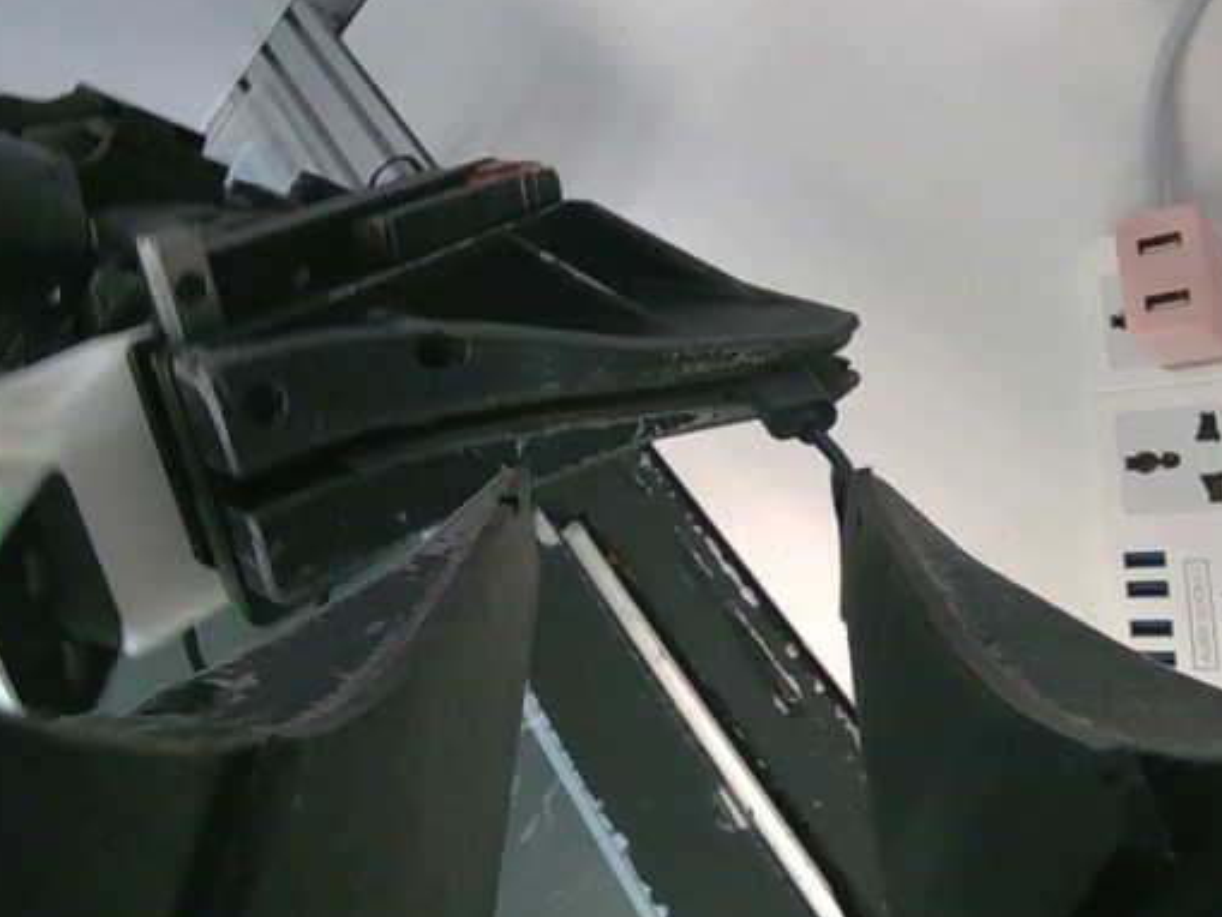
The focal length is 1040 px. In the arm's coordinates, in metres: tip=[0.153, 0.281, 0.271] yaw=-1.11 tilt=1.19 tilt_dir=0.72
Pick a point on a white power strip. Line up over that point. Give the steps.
White power strip: at (1184, 565)
Where the gripper would land: (1109, 554)
Error right in the image ≈ 0.029 m
Error up in the image ≈ -0.005 m
Image right, in the arm's axes = (cos(yaw), sin(yaw)) = (cos(-1.11), sin(-1.11)) = (0.445, -0.896)
Image up, in the arm's axes = (-sin(yaw), cos(yaw)) = (0.896, 0.445)
Move = error right × image right + error up × image up = 0.029 × (0.445, -0.896) + (-0.005) × (0.896, 0.445) = (0.008, -0.028) m
Target = tip + move = (0.153, 0.281) + (0.008, -0.028) = (0.161, 0.253) m
Length of the move = √(0.008² + (-0.028)²) = 0.029 m
Lined up before moving (within 0.02 m)? 0.029 ≥ 0.02, so no
